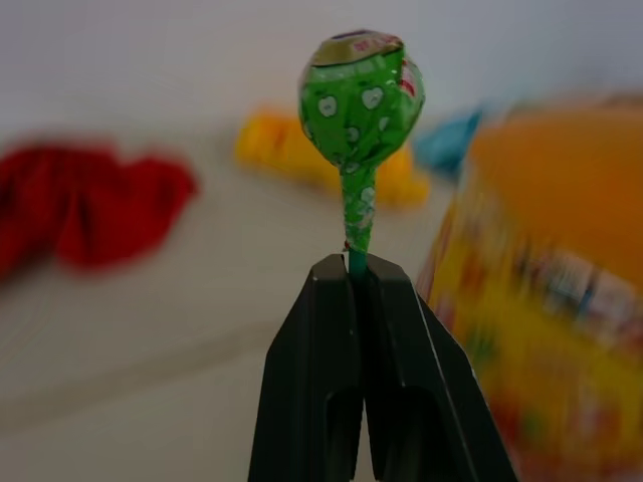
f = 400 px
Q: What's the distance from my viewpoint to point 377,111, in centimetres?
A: 7.6 centimetres
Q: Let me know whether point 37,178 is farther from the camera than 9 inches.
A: yes
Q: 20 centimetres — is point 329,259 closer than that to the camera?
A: yes
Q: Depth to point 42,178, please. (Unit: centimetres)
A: 29.6 centimetres
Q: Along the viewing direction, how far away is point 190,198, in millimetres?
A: 390 millimetres
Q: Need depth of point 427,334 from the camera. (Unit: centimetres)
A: 6.5 centimetres
